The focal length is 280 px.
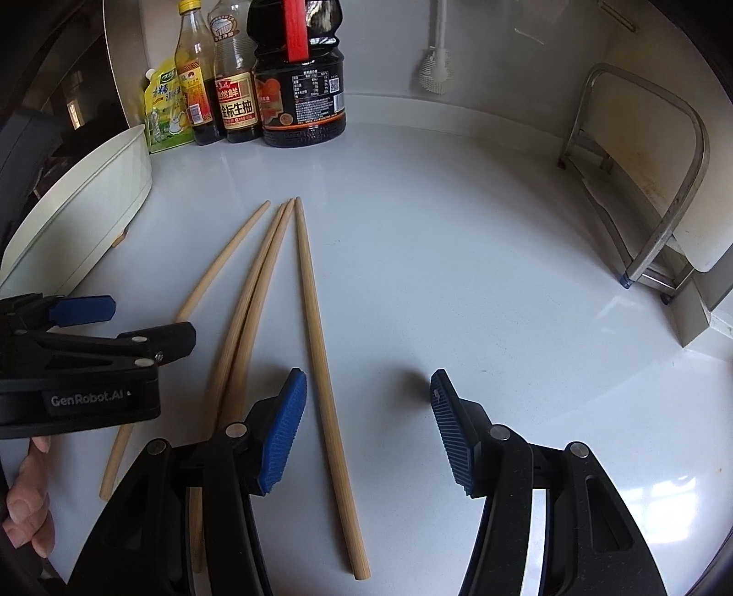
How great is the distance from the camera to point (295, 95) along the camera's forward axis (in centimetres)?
21.3

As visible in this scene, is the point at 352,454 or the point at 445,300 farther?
the point at 445,300

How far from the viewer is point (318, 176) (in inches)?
8.93

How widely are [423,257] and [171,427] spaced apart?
174mm

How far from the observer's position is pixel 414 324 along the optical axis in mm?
143

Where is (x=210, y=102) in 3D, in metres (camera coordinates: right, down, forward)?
(-0.211, -0.282, 0.254)

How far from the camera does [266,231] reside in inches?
7.29

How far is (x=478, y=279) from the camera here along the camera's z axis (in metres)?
0.160

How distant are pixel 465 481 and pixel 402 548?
0.168 feet

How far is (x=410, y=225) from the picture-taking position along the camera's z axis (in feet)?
0.613

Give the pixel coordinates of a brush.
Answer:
(435,60)

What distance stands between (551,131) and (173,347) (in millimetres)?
440

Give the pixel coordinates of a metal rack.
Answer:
[659,193]

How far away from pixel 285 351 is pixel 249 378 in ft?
0.074

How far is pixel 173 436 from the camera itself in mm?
106

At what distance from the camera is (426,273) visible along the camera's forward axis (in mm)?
163

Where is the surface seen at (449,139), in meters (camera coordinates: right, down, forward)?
(0.099, -0.211, 0.286)

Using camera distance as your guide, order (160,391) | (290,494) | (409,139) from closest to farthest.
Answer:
(290,494) → (160,391) → (409,139)

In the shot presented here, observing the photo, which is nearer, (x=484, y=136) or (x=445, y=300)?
(x=445, y=300)
